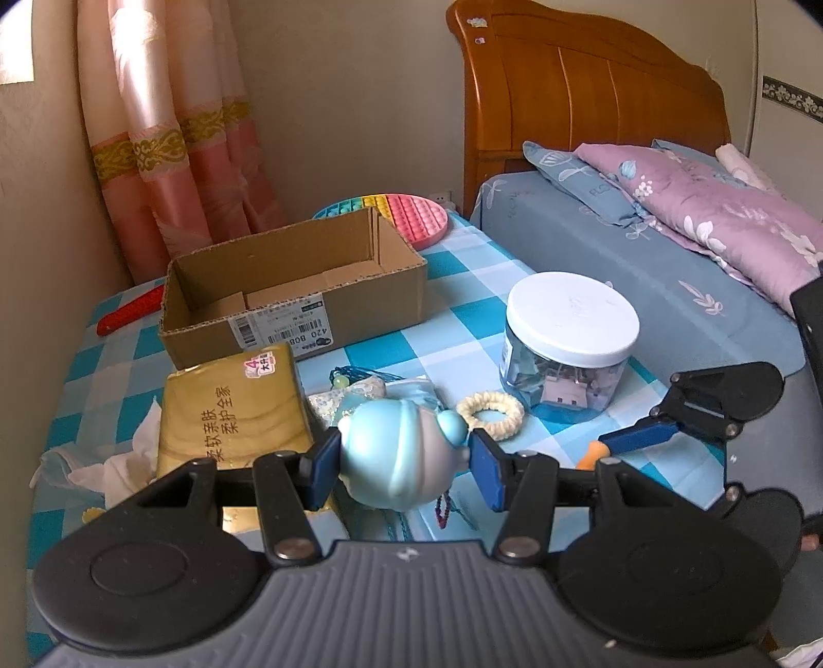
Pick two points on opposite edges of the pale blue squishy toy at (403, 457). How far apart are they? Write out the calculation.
Real size ≈ 4.1 cm
Edges: (401, 399), (406, 510)
Apparent size = √((406 − 401)² + (510 − 399)²) = 111 px
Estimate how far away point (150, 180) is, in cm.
41.5
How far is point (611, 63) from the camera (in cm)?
97.4
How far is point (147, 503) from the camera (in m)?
0.067
